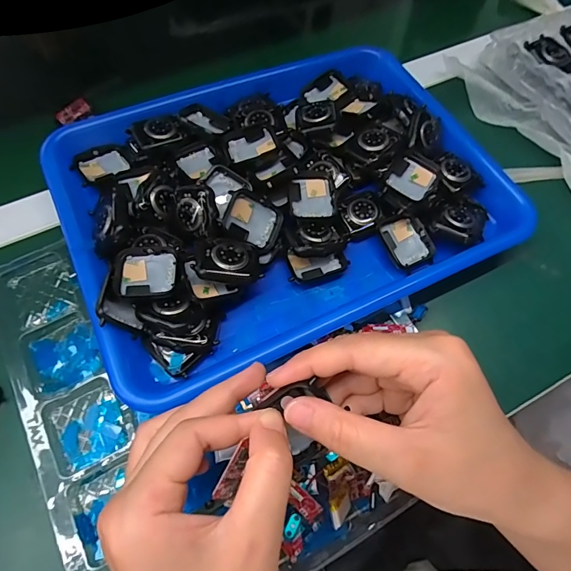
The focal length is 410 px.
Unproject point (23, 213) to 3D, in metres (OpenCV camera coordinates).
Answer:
(-0.226, -0.062, 0.350)

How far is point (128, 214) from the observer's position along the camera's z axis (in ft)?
0.96

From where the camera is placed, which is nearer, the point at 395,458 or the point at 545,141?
the point at 395,458

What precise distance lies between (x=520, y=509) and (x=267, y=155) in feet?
0.88

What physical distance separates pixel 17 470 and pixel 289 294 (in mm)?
213

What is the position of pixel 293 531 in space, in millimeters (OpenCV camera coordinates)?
(5, 147, 243)

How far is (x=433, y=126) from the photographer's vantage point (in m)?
0.34

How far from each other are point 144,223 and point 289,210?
4.25 inches

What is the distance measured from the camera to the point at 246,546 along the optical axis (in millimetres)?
149

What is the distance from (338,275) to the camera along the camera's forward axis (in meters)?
0.30

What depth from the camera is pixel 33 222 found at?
1.152 feet

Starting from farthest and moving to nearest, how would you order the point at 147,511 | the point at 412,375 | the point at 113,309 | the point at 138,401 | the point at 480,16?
1. the point at 480,16
2. the point at 113,309
3. the point at 138,401
4. the point at 412,375
5. the point at 147,511

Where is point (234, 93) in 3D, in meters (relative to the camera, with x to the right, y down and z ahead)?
(-0.046, -0.173, 0.365)

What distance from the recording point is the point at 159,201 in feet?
0.98

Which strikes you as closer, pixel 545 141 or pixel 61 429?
pixel 61 429

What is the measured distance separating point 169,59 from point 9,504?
109.2 cm

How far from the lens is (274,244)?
30.4 cm

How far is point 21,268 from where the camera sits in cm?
30.8

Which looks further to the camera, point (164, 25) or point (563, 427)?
point (164, 25)

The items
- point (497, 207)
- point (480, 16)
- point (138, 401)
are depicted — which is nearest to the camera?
point (138, 401)

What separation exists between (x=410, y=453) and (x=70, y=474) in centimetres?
21.1

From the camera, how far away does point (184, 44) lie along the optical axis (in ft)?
3.41

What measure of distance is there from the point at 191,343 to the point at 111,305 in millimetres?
58
